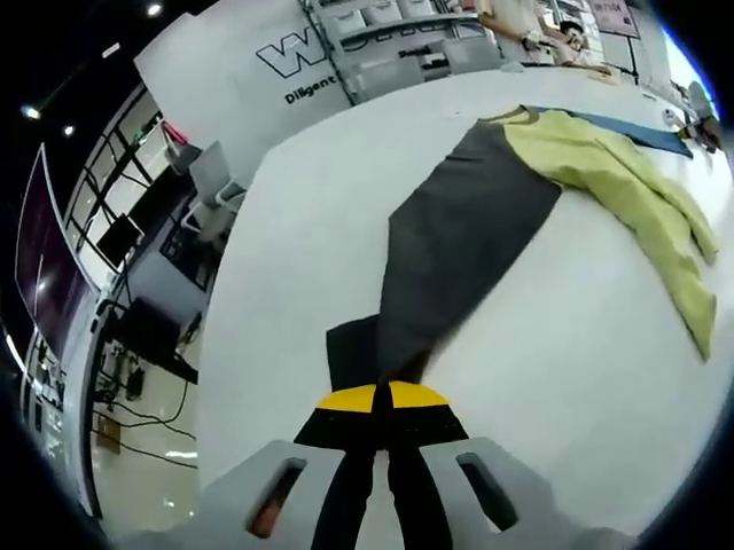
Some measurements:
- From where the camera sits, does the garment seen at x=459, y=229 lie nearer than the white desk seen at x=551, y=378? Reply YES or NO.
- NO
- Report the depth value at the spot at x=296, y=100. No need to be exact. Spell it out.
- one thousand eight hundred ninety-three millimetres
- Judging by depth only, is the spot at x=260, y=282 nearer to the viewer than the spot at x=541, y=227? Reply YES or NO.
- NO
- How far away does the spot at x=388, y=222 sit from the point where this was shot? No need to be exact. Spell it out.
- two hundred thirty-two millimetres
- How far back from the lens is the spot at x=249, y=414? No need to be exact. Spell it out.
- one hundred fifty-two millimetres
